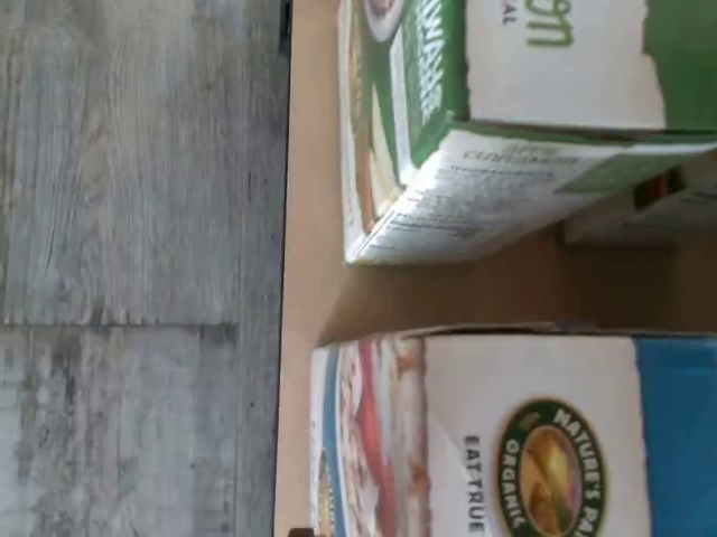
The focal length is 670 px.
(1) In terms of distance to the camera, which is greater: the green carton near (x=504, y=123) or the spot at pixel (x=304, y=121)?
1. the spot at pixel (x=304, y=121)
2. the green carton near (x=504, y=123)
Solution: 1. the spot at pixel (x=304, y=121)
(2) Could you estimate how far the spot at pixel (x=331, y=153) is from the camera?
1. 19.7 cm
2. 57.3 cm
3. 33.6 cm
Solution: 3. 33.6 cm
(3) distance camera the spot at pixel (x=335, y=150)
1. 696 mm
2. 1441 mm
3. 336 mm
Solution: 3. 336 mm
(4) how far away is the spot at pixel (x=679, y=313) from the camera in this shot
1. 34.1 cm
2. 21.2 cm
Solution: 1. 34.1 cm
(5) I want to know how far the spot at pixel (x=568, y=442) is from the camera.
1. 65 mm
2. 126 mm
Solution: 2. 126 mm
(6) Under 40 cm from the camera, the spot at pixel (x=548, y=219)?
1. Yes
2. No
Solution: 1. Yes
